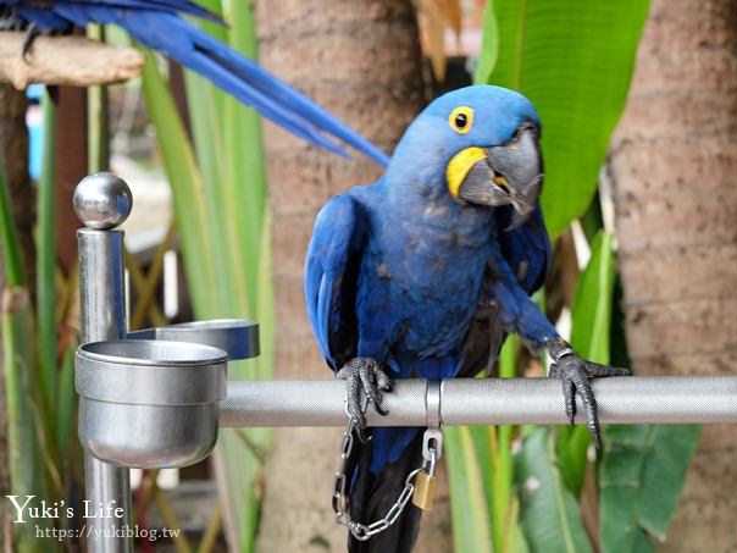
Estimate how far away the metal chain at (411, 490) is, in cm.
173.6
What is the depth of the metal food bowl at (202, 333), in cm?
170.0
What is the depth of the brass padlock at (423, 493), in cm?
171.3
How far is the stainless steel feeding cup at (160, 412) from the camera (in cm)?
151.1
